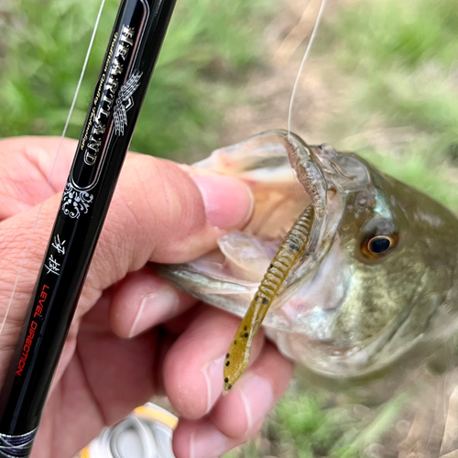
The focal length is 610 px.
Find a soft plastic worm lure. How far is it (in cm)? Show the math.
Position in the image: (266, 295)
Opposite edges: (225, 390), (311, 207)
Size in pixels = √((311 − 225)² + (390 − 207)²) = 202 px
True size ≈ 5.6 cm
Depth = focal length × true size ÷ size in pixels = 610 × 5.6 ÷ 202 = 16.9 cm
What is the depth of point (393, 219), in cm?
19.2
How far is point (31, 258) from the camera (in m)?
0.183
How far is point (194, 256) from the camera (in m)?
0.211
